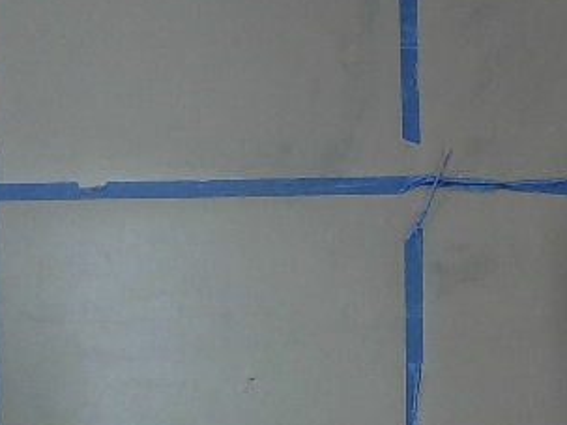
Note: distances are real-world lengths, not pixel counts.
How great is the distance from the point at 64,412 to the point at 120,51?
209 millimetres

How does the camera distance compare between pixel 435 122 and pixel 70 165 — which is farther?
pixel 70 165

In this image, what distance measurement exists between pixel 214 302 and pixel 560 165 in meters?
0.21

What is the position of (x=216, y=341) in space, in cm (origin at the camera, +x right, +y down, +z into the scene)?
(-3.8, 7.3, 50.7)

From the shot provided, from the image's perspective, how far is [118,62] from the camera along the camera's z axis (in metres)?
0.51

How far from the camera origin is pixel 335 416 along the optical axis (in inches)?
19.63

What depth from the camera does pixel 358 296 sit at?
493mm

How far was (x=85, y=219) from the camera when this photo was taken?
0.51m

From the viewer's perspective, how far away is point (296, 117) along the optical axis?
0.49m

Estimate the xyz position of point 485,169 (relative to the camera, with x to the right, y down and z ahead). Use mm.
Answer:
(113, -24, 477)

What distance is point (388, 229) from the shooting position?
488mm

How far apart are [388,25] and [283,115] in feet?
0.26

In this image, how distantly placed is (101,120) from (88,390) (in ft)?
0.51

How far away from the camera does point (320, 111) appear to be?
490 millimetres

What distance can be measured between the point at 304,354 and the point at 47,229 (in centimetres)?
16.3

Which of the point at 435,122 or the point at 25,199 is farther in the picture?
the point at 25,199

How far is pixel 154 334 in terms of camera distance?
51.2 centimetres

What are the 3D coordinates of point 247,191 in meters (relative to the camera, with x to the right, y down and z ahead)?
(-0.020, -0.012, 0.499)

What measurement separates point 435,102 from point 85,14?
0.670 ft

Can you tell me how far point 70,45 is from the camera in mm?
510
